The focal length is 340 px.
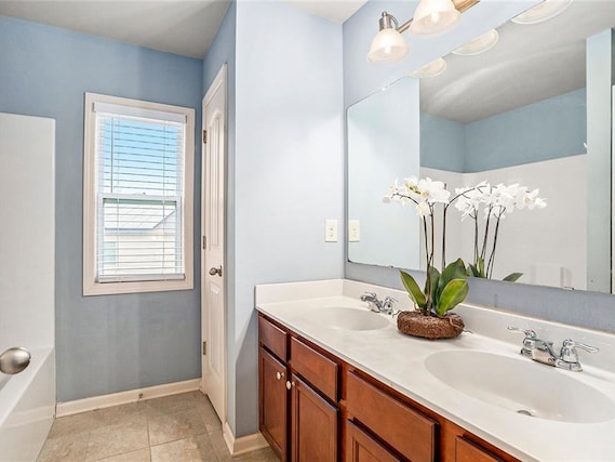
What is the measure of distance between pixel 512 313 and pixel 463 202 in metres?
0.45

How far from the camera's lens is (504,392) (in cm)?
107

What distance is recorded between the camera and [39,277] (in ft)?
6.83

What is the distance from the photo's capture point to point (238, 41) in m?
1.82

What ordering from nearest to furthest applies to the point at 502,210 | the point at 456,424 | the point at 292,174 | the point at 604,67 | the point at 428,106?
the point at 456,424 → the point at 604,67 → the point at 502,210 → the point at 428,106 → the point at 292,174

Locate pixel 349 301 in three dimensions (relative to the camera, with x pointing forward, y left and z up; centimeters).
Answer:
(193, -24, -40)

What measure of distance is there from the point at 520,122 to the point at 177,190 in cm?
221

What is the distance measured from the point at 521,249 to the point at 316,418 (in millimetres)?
972

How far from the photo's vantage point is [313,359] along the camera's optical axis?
1.30 meters

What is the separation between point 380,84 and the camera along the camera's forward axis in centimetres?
183

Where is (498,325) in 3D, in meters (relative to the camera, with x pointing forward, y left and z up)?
(1.24, -0.68, -0.34)

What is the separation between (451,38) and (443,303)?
3.65 ft

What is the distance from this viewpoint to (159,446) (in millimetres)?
1894

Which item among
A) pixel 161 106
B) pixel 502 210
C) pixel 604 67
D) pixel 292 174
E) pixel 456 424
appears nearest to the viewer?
pixel 456 424

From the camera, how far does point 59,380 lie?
221 centimetres

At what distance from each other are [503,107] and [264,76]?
1.19 meters

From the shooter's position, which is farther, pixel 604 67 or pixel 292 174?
pixel 292 174

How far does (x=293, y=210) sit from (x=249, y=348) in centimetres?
80

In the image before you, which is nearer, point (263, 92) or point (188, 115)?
point (263, 92)

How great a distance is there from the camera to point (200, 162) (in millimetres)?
2624

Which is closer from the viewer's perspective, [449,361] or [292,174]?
[449,361]

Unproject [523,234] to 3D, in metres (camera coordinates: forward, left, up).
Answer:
(1.22, -0.76, -0.01)

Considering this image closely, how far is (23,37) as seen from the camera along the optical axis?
7.00ft
